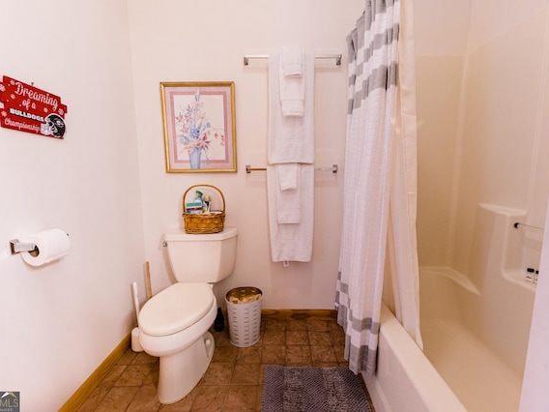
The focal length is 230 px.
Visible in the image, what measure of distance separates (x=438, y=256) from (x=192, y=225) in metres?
1.74

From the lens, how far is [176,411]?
1125 millimetres

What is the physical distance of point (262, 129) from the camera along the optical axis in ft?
5.41

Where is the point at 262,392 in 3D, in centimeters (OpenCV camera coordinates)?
(-7, 97, 123)

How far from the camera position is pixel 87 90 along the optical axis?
3.94 feet

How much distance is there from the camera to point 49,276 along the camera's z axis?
99 centimetres

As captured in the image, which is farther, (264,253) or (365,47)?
(264,253)

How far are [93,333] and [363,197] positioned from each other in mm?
1566

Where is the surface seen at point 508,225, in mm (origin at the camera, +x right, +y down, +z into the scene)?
(1228, 104, 1274)

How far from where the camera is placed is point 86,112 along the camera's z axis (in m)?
1.20

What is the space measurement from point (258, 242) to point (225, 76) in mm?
1180

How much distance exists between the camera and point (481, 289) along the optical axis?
1.40 metres

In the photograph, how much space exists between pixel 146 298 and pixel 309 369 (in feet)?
4.06

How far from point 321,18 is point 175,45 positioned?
98 centimetres

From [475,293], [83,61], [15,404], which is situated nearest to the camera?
[15,404]

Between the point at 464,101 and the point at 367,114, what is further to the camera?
the point at 464,101

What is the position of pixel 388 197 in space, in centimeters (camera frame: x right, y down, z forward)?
(48, -4, 102)

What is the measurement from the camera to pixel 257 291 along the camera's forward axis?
5.69 ft

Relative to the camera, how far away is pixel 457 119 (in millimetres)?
1628

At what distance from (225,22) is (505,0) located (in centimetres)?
162

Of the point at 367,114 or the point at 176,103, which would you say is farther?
the point at 176,103

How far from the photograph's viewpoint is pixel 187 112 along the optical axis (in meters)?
1.61

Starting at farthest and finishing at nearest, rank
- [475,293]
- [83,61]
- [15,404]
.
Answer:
[475,293], [83,61], [15,404]
